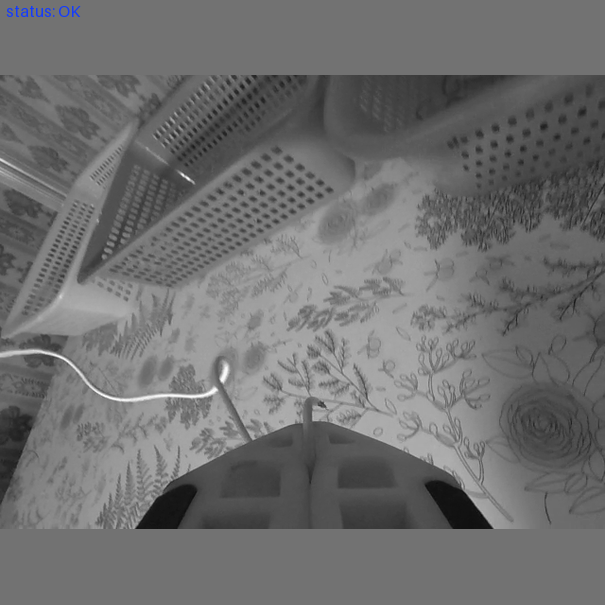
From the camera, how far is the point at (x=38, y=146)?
It's roughly 27.5 inches from the lens.

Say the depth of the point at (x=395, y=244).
Maybe 10.9 inches.

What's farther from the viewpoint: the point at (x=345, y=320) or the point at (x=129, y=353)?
The more distant is the point at (x=129, y=353).

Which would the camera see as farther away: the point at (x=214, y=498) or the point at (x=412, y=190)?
The more distant is the point at (x=412, y=190).

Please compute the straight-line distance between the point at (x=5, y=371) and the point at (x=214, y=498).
I get 32.4 inches.

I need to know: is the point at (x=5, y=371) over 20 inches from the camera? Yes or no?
Yes.

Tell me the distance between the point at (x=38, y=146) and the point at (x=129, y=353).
Best guess: 19.8 inches.

